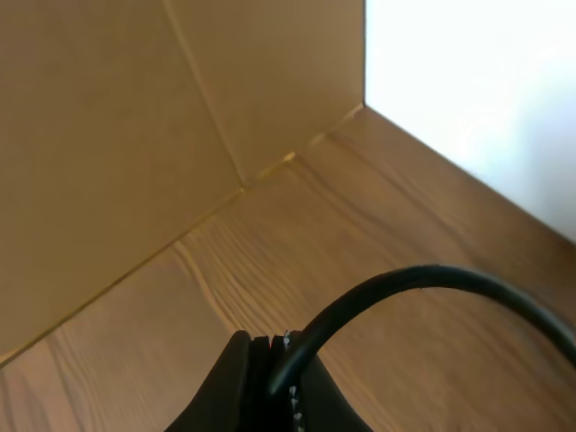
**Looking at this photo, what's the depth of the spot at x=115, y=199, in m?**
0.426

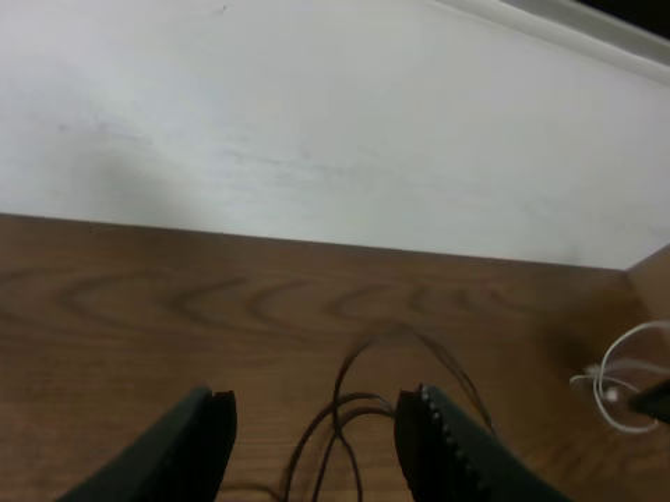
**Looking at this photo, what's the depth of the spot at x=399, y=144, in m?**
0.518

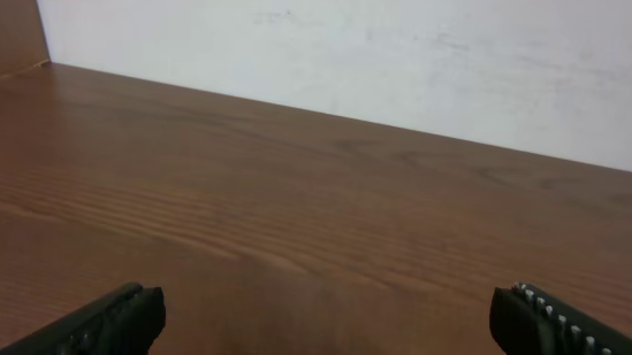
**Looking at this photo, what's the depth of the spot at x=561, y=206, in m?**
0.472

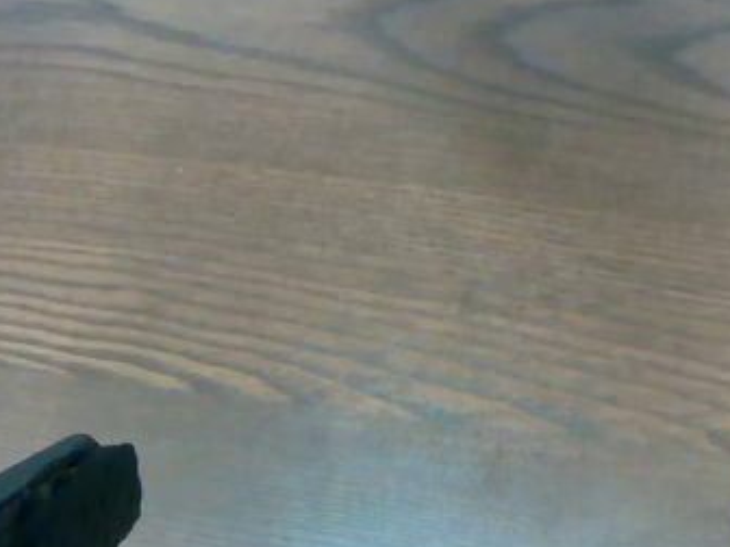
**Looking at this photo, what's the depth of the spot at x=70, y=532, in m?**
0.085

